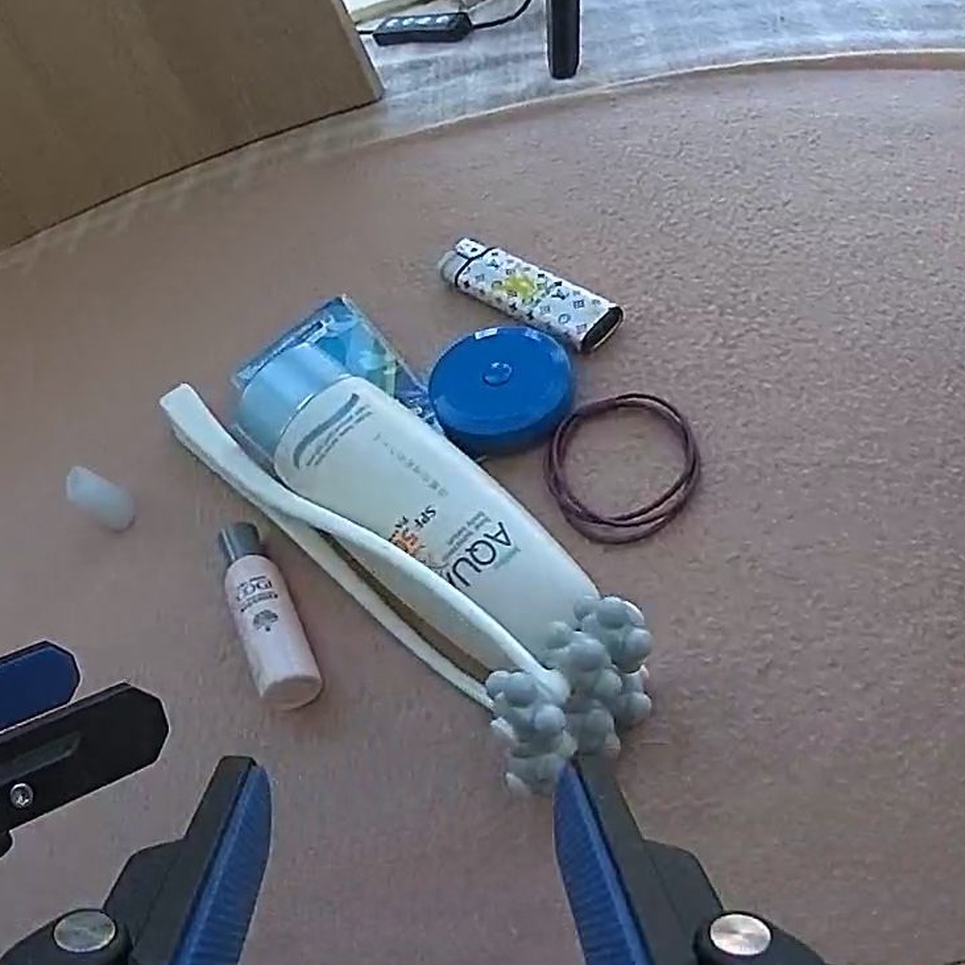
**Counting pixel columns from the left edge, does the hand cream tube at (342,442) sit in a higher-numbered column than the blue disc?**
No.

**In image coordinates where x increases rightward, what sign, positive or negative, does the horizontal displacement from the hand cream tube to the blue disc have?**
Positive.

